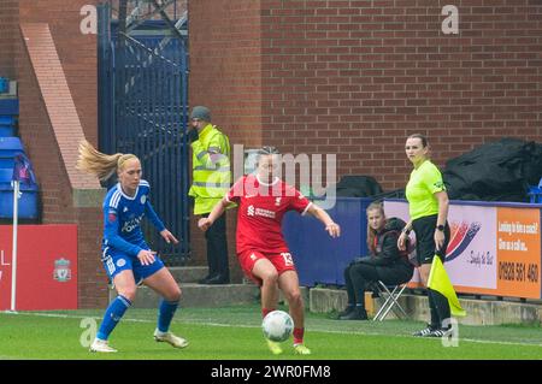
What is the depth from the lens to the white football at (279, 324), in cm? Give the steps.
Edges: (261, 326), (293, 326)
Real size across the line of sight ≈ 26.8 cm
Size in the image = 293 - 261 = 32 px
Focal length ≈ 1840 px
Depth = focal length · real size / size in the image = 1840 · 26.8 / 32 = 1541.0 cm
